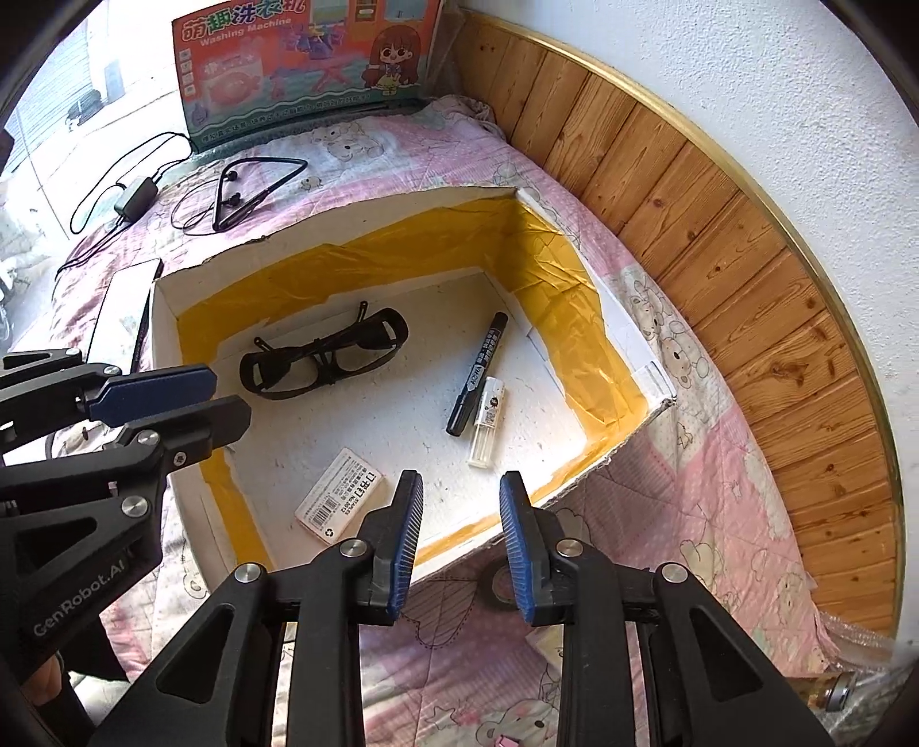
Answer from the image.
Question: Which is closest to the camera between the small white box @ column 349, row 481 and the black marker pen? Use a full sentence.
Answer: Of the two, the small white box @ column 349, row 481 and the black marker pen, the one nearest the camera is the small white box.

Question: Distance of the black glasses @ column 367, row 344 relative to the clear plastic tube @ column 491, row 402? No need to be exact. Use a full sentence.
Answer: As the crow flies, the clear plastic tube @ column 491, row 402 to the black glasses @ column 367, row 344 is 11 cm.

